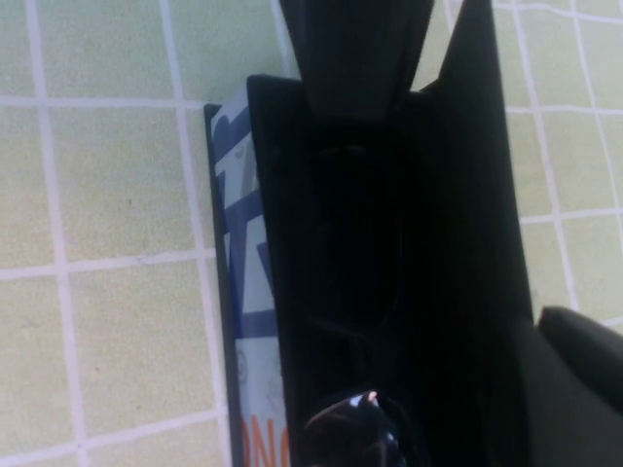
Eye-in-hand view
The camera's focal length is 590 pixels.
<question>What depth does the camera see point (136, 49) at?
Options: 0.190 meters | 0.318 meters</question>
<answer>0.190 meters</answer>
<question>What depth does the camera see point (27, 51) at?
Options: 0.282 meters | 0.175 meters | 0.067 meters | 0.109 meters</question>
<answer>0.175 meters</answer>
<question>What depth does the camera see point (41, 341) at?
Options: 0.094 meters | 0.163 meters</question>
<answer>0.163 meters</answer>
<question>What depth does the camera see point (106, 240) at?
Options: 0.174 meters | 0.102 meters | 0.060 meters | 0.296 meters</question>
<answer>0.174 meters</answer>
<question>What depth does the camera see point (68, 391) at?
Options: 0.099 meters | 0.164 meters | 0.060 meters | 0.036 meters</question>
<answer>0.164 meters</answer>
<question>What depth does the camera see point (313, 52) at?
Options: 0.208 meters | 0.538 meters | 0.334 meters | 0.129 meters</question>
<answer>0.129 meters</answer>
